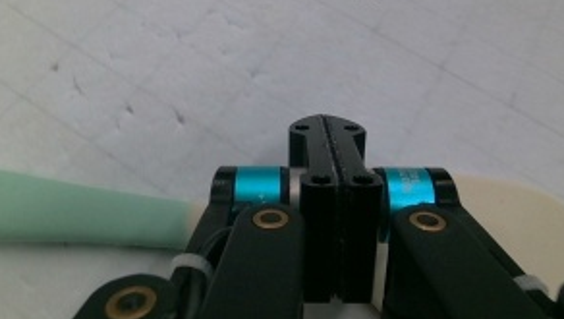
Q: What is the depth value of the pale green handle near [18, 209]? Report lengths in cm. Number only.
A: 9.0
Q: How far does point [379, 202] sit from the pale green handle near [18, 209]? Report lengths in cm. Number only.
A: 7.5
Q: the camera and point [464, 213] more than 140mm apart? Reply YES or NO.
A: NO
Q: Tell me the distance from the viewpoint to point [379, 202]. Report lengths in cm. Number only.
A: 7.6
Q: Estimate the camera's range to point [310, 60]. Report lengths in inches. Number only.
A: 5.0
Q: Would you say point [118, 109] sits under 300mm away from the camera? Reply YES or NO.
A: YES
